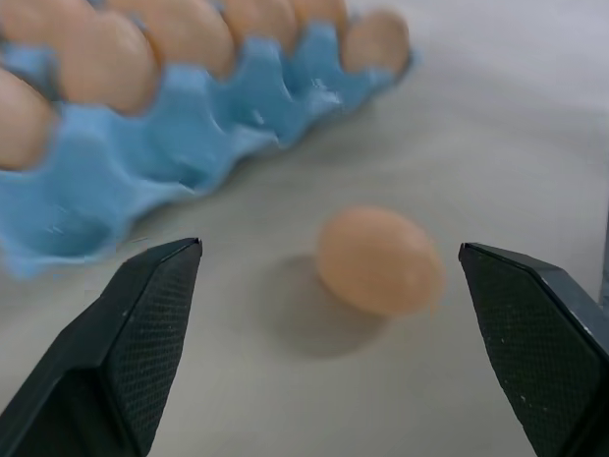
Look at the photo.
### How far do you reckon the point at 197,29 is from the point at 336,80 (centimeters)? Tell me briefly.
My estimate is 9.1 cm.

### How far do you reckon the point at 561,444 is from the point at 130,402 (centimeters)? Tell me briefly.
My estimate is 7.1 cm.

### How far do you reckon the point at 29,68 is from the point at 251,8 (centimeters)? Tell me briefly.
My estimate is 11.7 cm.

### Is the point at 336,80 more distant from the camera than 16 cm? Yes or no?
yes

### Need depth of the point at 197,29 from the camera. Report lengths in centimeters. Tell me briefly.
The depth is 19.3 cm.

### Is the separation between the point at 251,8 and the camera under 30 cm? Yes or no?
yes

